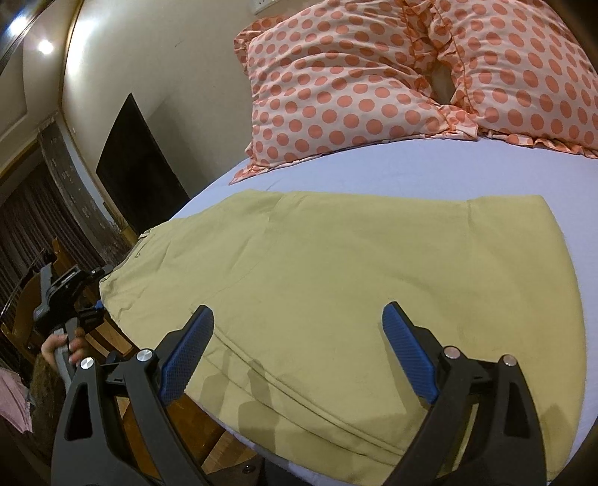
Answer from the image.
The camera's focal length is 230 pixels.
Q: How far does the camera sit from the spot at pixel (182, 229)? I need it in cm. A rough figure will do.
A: 37
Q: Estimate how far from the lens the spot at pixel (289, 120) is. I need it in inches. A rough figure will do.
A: 16
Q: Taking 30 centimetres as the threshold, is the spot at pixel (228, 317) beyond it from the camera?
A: Nope
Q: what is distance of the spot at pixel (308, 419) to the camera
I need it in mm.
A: 96
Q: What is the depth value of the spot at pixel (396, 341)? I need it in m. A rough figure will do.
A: 0.09
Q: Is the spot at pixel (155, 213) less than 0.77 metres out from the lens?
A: Nope
